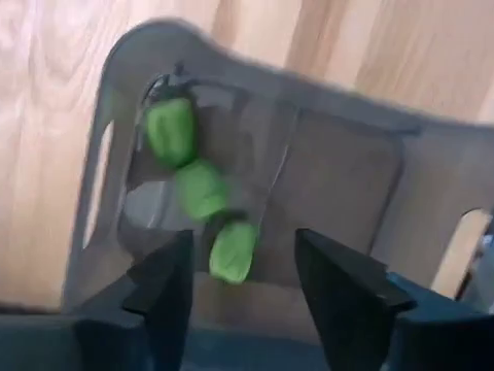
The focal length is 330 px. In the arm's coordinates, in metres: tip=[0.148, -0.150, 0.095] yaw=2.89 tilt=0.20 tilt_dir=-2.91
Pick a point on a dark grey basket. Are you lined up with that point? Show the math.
Dark grey basket: at (331, 176)
Where the gripper would land: (206, 191)
Offset right in the picture ≈ 0.088 m
Offset up in the picture ≈ -0.001 m
Picture right, in the arm's axes = (cos(yaw), sin(yaw)) = (cos(2.89), sin(2.89)) = (-0.969, 0.249)
Picture up, in the arm's axes = (-sin(yaw), cos(yaw)) = (-0.249, -0.969)
Move = offset right * picture right + offset up * picture up = 0.088 * (-0.969, 0.249) + (-0.001) * (-0.249, -0.969) = (-0.085, 0.023) m
Goal = tip + move = (0.148, -0.150) + (-0.085, 0.023) = (0.063, -0.127) m
Length of the move = sqrt((-0.085)^2 + 0.023^2) = 0.088 m
Lined up (within 0.02 m)? 0.088 >= 0.02, so no
